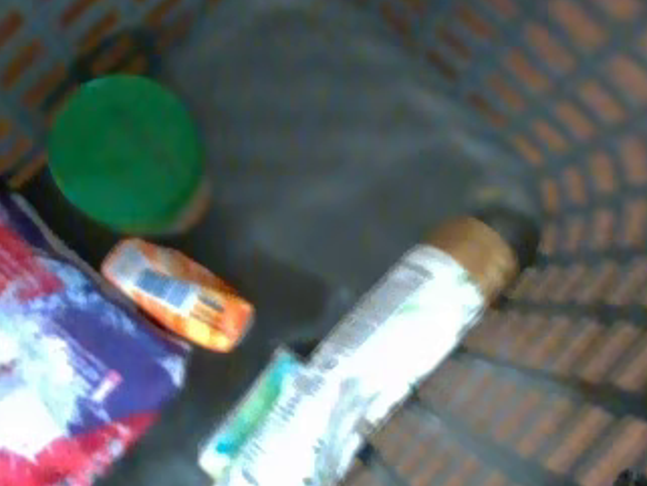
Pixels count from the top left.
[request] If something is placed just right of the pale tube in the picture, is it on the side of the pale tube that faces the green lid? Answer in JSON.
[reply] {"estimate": "no"}
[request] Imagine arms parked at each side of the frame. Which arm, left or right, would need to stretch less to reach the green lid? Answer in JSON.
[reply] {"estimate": "left"}
